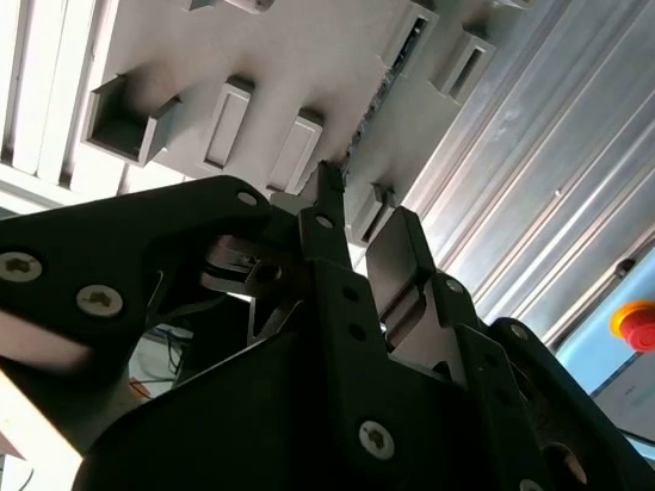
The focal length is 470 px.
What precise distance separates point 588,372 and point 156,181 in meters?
0.36

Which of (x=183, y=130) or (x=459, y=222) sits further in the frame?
(x=459, y=222)

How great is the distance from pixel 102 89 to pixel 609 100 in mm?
306

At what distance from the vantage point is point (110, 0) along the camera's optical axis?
0.27 meters

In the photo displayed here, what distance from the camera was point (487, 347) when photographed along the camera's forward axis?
103mm

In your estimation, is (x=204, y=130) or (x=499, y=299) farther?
(x=499, y=299)

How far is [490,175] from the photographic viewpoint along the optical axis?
32.2cm

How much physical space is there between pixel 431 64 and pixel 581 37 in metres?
0.09

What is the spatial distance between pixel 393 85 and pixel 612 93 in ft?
0.45

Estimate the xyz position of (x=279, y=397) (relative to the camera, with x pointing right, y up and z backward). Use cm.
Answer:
(-0.7, -2.4, -7.4)

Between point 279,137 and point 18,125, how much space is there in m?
0.18

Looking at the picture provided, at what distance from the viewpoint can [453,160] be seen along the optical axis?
0.32 metres

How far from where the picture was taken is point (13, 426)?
0.231 feet

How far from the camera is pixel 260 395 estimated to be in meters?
0.07

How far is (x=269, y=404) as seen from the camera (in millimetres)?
72

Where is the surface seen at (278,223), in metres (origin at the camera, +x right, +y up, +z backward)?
(-0.012, 0.005, -0.117)

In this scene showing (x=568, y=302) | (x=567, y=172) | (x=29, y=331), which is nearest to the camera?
(x=29, y=331)

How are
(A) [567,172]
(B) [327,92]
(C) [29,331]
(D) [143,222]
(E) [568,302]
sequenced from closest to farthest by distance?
1. (C) [29,331]
2. (D) [143,222]
3. (B) [327,92]
4. (A) [567,172]
5. (E) [568,302]

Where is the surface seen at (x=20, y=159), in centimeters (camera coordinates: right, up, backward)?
(-21.4, 6.0, -32.6)

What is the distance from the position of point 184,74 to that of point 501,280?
27.2cm

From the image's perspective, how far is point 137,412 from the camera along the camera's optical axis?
6.3 centimetres

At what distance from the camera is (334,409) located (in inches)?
2.76

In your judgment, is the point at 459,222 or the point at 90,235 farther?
the point at 459,222
